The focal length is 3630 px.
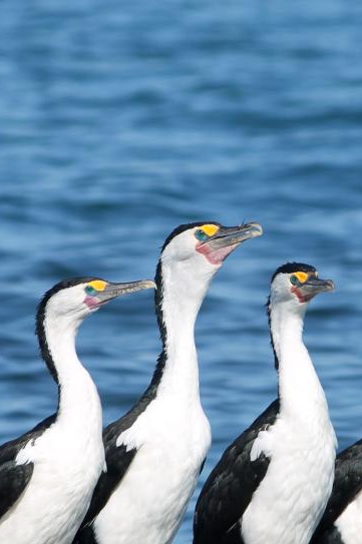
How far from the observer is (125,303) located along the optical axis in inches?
1667

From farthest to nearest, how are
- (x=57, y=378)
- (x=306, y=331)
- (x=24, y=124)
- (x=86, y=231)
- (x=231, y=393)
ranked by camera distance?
(x=24, y=124)
(x=86, y=231)
(x=306, y=331)
(x=231, y=393)
(x=57, y=378)

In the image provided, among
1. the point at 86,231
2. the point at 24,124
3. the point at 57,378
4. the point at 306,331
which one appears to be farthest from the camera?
the point at 24,124

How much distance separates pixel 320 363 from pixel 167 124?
21.0 metres

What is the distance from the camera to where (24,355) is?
38178mm

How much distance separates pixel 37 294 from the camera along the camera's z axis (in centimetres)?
4190

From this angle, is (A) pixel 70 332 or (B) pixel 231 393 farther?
(B) pixel 231 393

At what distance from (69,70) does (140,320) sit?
24532mm

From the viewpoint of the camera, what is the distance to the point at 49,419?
17727 millimetres

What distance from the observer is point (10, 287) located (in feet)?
139

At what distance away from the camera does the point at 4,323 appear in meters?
40.0

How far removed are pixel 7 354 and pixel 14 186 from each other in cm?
1335

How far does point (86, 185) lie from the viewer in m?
51.6

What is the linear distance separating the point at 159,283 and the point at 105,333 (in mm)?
20547

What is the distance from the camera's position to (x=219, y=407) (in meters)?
32.9

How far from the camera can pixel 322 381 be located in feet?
115

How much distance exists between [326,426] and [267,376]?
1652cm

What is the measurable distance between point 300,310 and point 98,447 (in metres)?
2.50

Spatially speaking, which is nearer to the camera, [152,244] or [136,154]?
[152,244]

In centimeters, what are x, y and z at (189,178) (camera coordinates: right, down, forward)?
(12, -134, 5208)

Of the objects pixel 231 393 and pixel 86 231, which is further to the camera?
pixel 86 231

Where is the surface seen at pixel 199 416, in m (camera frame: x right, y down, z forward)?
(0.09, 0.73, 18.32)

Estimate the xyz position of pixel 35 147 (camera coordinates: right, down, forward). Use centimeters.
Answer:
(-226, -194, 5652)
